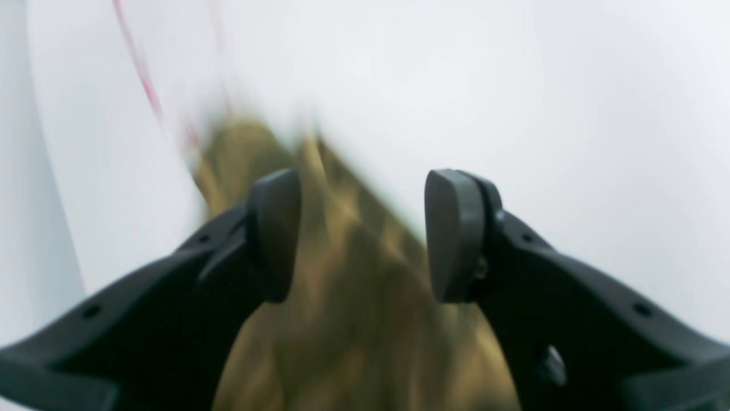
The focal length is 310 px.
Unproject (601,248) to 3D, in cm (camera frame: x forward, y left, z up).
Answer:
(13.3, -10.0, -1.7)

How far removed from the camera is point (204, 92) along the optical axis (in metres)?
0.213

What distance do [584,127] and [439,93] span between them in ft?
0.225

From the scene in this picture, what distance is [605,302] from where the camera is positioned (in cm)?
5.5

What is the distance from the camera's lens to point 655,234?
12.7cm

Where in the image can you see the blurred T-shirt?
(353,309)

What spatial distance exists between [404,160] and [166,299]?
13.1 centimetres

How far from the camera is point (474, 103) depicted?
0.155m

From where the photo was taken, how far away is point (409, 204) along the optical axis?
16.1cm

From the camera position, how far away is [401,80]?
17.0 cm

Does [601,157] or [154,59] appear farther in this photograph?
[154,59]

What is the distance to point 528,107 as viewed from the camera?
0.478 ft

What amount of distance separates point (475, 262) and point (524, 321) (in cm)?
1.8

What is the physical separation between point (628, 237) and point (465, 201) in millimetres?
99

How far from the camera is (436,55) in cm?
16.2

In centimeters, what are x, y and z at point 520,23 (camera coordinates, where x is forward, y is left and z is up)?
(14.7, -7.1, 8.9)

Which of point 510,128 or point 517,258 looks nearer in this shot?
point 517,258

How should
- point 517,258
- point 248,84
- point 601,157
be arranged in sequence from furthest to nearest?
1. point 248,84
2. point 601,157
3. point 517,258
